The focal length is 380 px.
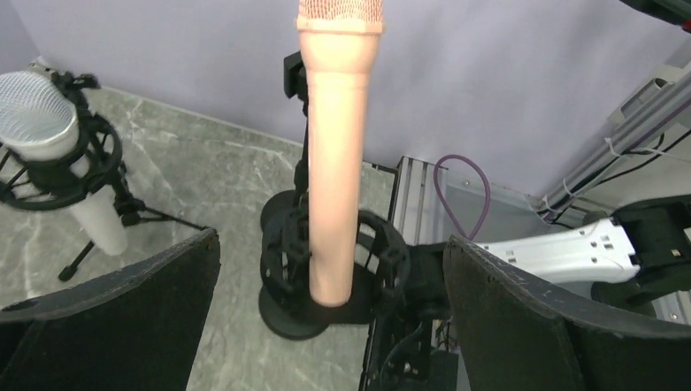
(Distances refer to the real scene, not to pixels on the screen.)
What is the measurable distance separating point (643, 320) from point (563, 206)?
71.8cm

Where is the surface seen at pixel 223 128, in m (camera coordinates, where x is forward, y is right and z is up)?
(0.694, -0.222, 0.121)

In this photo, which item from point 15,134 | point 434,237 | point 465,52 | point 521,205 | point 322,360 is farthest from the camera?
point 521,205

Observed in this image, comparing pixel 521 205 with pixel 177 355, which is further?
pixel 521 205

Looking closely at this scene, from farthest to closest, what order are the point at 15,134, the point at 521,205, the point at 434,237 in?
the point at 521,205, the point at 434,237, the point at 15,134

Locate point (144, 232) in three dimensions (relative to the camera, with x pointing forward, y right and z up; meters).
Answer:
(0.556, -0.293, -0.054)

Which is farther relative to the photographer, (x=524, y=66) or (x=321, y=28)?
(x=524, y=66)

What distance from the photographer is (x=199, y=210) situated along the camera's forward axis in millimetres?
594

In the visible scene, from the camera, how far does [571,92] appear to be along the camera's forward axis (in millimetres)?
571

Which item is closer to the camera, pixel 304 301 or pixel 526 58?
pixel 304 301

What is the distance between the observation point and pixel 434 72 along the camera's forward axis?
0.59 metres

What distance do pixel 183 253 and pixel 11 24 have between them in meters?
0.80

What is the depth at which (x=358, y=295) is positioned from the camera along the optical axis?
0.28 meters

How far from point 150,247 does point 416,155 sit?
47.9cm

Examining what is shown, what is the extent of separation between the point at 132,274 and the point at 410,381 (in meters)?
0.50

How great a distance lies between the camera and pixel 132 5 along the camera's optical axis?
0.59m

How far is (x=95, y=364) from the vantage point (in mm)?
75

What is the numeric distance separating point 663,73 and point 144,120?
0.81 metres

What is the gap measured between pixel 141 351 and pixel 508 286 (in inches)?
3.56

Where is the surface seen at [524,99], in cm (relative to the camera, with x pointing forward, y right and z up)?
(59.3, 28.0, 15.0)

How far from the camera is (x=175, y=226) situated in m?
0.57

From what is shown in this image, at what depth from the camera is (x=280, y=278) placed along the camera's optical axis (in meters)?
0.25

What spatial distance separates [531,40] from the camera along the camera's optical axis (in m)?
0.52
